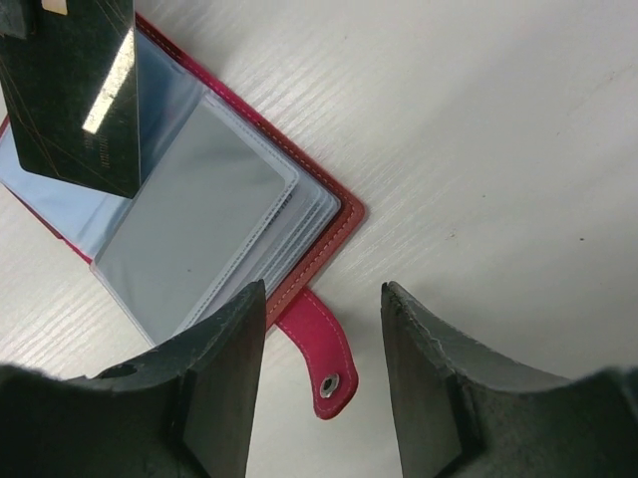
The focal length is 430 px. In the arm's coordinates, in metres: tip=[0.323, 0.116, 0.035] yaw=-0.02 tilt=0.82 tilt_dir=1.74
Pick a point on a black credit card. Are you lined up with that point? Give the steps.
Black credit card: at (66, 69)
Spot straight below the gripper: (336, 275)
Offset right in the picture ≈ -0.093 m
Offset up in the picture ≈ 0.077 m
Picture right, in the arm's axes = (cos(yaw), sin(yaw)) = (cos(-0.02), sin(-0.02)) = (1.000, -0.020)
Picture up, in the arm's axes = (-sin(yaw), cos(yaw)) = (0.020, 1.000)
Move = offset right × picture right + offset up × picture up = -0.093 × (1.000, -0.020) + 0.077 × (0.020, 1.000) = (-0.091, 0.079) m
New position = tip + move = (0.323, 0.116) + (-0.091, 0.079) = (0.232, 0.195) m
Length of the move = √((-0.091)² + 0.079²) = 0.121 m
Lined up (within 0.02 m)? 0.121 ≥ 0.02, so no
